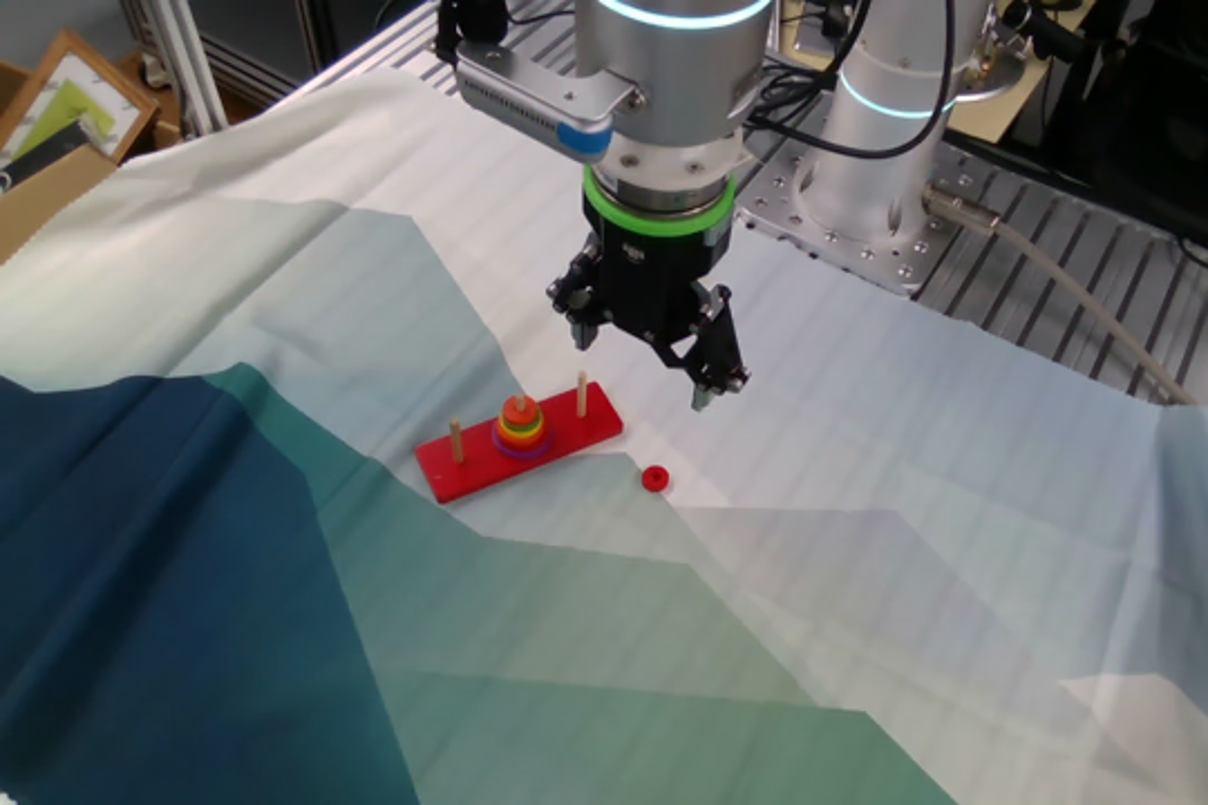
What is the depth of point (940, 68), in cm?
97.7
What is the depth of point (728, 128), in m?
0.522
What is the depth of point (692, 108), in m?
0.499
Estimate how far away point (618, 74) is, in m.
0.490
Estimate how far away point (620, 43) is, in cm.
48.0
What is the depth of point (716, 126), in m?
0.516
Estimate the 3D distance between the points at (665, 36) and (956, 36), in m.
0.575
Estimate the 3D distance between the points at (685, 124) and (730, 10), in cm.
6.4
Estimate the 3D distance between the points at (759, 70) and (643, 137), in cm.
6.8
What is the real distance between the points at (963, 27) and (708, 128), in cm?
53.5
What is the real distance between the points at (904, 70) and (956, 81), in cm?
6.3
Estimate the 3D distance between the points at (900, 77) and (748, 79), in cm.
52.9
